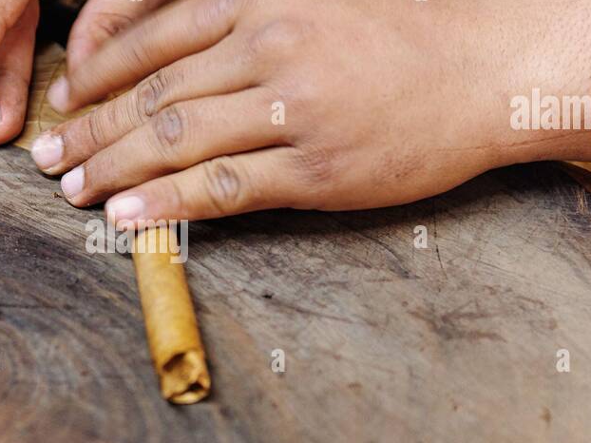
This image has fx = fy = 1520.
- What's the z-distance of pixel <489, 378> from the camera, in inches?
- Maybe 21.0 inches.
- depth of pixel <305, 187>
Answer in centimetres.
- Roughly 57.7 centimetres.
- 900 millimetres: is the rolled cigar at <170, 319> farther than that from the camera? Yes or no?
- no
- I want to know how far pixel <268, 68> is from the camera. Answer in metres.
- I'd say 0.574 metres.
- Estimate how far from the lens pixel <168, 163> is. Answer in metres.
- It's roughly 0.584 metres from the lens.
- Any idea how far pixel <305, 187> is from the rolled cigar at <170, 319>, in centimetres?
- ~8.6 centimetres
